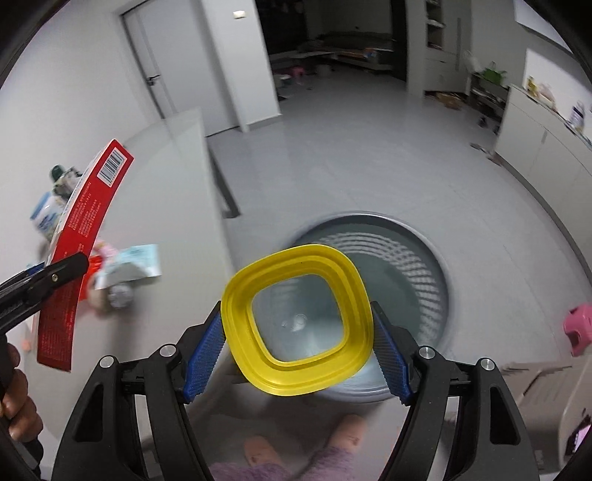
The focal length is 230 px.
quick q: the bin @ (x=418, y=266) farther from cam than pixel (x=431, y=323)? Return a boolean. True
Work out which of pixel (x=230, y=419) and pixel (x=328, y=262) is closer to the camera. Pixel (x=328, y=262).
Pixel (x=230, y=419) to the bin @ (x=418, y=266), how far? 92.8 cm.
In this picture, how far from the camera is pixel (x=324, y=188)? 142.3 cm.
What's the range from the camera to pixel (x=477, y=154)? 148.9 cm.
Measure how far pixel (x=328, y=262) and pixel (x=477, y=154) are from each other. 237.0 cm.
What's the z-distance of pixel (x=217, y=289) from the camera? 27.2 cm.
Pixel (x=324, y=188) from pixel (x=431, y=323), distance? 127.0 cm.
